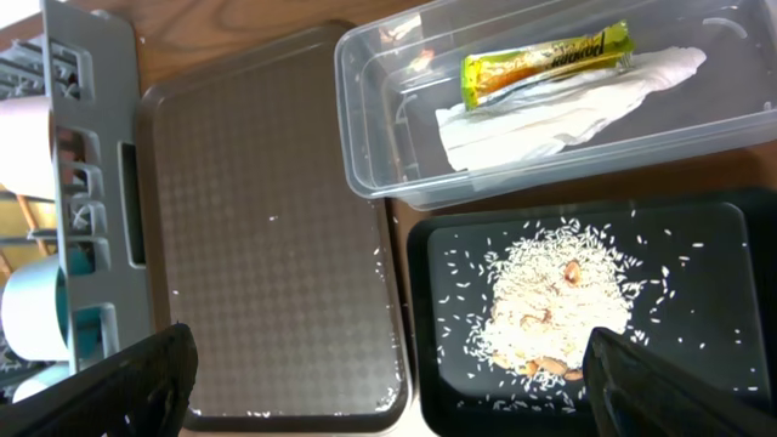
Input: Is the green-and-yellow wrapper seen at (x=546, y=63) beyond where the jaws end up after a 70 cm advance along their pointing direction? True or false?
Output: false
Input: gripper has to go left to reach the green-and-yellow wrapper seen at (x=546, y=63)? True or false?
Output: false
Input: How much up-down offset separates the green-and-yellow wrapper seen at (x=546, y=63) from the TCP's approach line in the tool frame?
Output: 5.2 cm up
